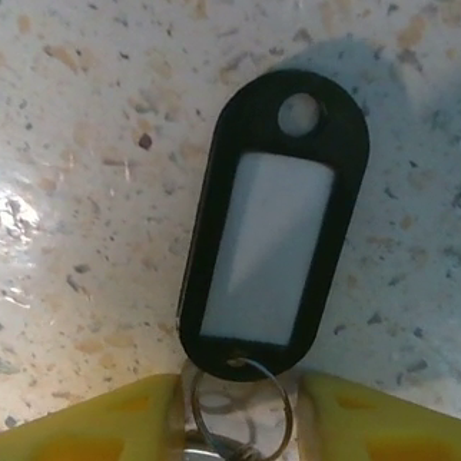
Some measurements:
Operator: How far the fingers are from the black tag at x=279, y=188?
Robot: That's about 3.8 centimetres.
